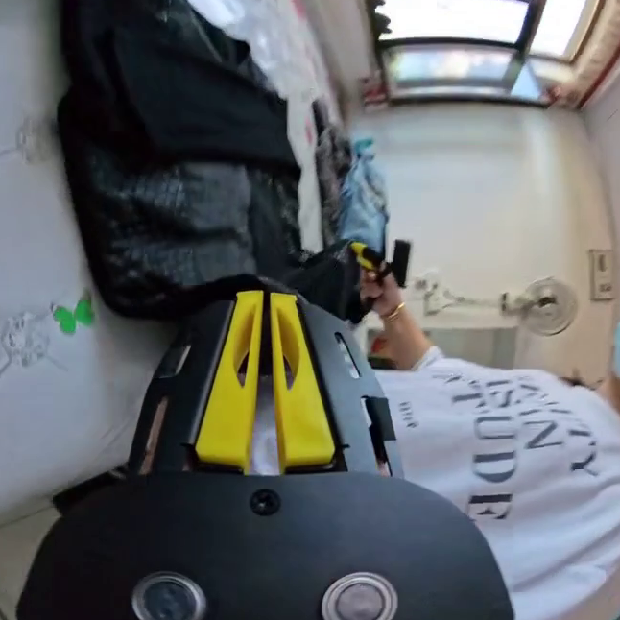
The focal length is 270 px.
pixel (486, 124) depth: 1.8 meters
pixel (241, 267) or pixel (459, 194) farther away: Pixel (459, 194)
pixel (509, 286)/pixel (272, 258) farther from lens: Pixel (509, 286)
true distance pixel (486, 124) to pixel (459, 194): 0.8 meters
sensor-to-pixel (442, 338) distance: 2.4 meters
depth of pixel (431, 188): 2.1 meters
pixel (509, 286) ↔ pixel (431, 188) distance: 1.1 meters
